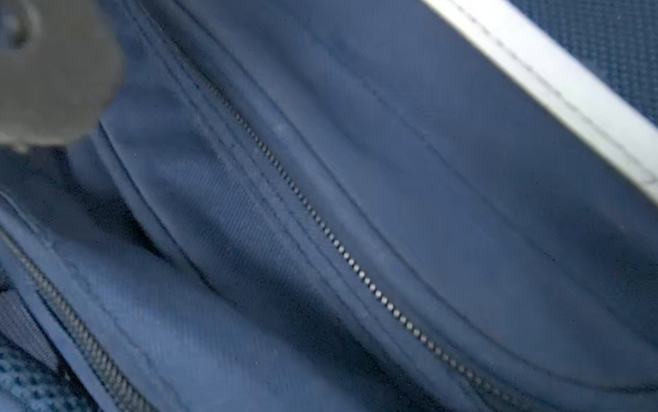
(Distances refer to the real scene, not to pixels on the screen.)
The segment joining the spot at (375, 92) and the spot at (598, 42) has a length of 4.3 cm.
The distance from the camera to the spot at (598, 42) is 11.6 cm.
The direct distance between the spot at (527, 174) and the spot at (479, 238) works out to 1.6 cm.
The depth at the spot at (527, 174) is 11.5 cm.
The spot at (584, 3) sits 11.7 cm from the camera.
